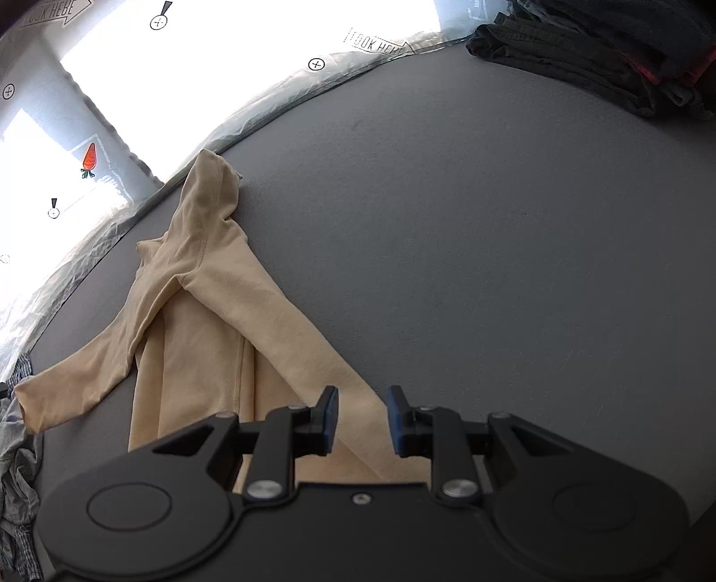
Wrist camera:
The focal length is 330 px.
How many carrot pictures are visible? One carrot picture
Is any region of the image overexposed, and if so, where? Yes, the bright region at the upper left is overexposed to nearly pure white.
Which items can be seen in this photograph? A beige long-sleeved garment, a pile of dark fabric, some grey-blue fabric, a dark grey surface, a pale sheet with printed markings and a black two-fingered gripper are visible.
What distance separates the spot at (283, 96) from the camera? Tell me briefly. Around 49.6 centimeters.
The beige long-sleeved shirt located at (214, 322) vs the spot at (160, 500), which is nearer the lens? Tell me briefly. The spot at (160, 500) sits closer.
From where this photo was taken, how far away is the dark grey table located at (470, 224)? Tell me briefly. 25.4 centimeters from the camera.
